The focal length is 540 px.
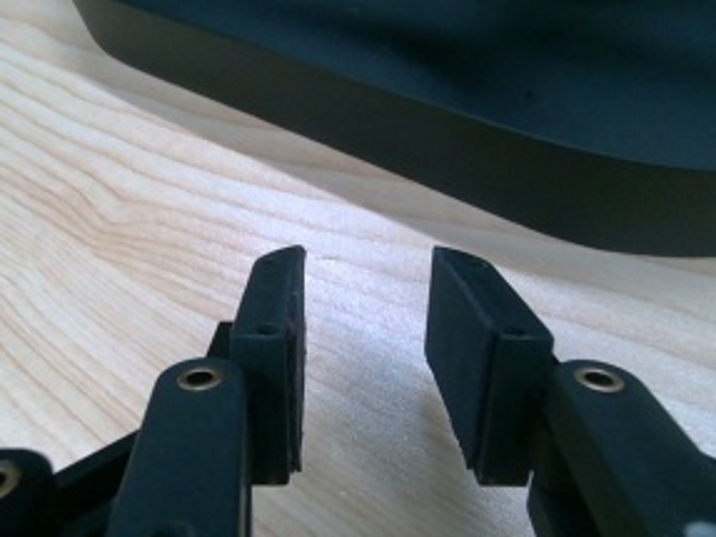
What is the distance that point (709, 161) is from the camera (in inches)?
5.70

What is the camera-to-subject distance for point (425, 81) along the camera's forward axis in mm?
170

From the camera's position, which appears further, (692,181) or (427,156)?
(427,156)

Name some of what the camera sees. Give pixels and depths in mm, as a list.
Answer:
- tray wall (492, 163): 129 mm

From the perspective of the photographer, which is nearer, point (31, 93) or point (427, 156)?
point (427, 156)

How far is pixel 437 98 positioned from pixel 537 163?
5.4cm

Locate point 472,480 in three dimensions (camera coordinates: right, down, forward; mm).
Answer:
(23, 42, 109)

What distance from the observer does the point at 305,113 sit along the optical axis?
6.05 inches

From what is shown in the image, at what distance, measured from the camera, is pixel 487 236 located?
14.1 cm

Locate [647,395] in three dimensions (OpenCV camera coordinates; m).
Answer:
(0.035, 0.016, 0.068)

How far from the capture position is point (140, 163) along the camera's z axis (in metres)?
0.16

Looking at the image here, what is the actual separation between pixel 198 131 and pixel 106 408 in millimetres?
90

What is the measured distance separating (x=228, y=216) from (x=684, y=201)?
4.30 inches

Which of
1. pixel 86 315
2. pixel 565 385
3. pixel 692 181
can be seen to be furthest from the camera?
pixel 86 315

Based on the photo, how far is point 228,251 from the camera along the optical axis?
144 millimetres

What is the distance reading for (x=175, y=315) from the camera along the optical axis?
0.13 metres

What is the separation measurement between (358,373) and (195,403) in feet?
0.21

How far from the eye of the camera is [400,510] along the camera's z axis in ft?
0.35
